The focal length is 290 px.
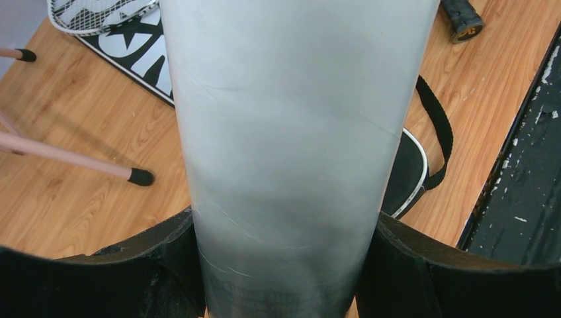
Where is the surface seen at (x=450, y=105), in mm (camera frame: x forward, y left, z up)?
(289, -167, 57)

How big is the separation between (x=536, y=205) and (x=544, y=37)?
170mm

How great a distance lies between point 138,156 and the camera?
368 mm

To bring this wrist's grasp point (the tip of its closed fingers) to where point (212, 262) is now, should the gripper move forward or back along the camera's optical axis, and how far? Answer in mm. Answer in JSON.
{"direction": "back", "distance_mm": 58}

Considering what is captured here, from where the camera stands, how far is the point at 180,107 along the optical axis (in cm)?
7.1

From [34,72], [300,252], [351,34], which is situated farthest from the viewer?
[34,72]

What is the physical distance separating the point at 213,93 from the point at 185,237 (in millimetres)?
51

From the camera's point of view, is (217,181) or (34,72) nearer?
(217,181)

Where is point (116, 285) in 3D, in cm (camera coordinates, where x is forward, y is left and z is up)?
(5.4, 3.2, -2.4)

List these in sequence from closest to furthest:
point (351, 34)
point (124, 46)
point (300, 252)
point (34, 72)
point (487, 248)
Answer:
point (351, 34)
point (300, 252)
point (487, 248)
point (124, 46)
point (34, 72)

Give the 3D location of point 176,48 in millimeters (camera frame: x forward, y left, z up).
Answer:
(63, 24, 25)

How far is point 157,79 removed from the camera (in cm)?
37.4

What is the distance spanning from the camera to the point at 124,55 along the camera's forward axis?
403 mm

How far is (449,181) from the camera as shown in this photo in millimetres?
270

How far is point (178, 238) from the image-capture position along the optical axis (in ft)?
0.280

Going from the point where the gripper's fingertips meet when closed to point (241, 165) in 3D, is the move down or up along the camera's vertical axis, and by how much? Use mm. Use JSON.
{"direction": "up", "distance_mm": 16}

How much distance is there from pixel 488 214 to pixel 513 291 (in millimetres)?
259

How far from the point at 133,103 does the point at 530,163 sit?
46.3 cm

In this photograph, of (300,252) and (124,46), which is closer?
(300,252)

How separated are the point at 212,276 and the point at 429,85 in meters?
0.295

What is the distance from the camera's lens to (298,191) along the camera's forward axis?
0.224 feet

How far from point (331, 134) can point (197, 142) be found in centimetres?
3.3

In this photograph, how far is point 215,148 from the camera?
0.068m

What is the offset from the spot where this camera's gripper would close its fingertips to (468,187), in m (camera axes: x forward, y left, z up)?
(0.116, -0.172, -0.006)

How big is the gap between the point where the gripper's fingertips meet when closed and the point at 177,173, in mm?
236

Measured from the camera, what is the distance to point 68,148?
402mm

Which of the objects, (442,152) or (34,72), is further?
(34,72)
